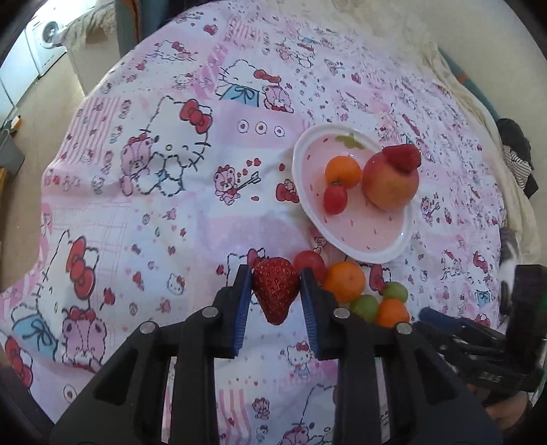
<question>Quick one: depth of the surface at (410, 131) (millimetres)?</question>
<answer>345 millimetres.</answer>
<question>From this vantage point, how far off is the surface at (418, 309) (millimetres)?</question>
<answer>226 millimetres.</answer>
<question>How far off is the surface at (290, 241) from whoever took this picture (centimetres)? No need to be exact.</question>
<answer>21 centimetres.</answer>
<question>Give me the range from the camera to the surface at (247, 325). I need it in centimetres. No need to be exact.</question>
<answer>17 centimetres.</answer>
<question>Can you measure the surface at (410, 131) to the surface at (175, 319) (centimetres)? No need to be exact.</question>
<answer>49 centimetres.</answer>
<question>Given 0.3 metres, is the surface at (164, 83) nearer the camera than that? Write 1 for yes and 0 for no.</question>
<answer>1</answer>
